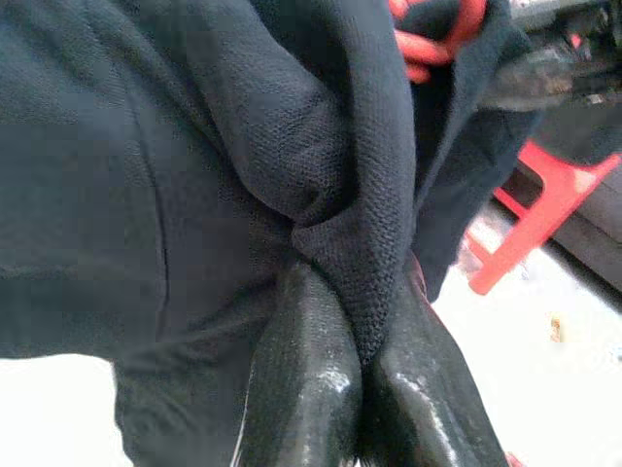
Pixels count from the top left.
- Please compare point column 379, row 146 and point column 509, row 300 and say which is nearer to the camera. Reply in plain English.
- The nearer one is point column 379, row 146.
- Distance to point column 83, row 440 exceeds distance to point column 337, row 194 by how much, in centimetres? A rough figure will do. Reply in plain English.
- Point column 83, row 440 is farther by 58 cm.
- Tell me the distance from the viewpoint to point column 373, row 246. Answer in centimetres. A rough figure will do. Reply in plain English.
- Around 6 cm.
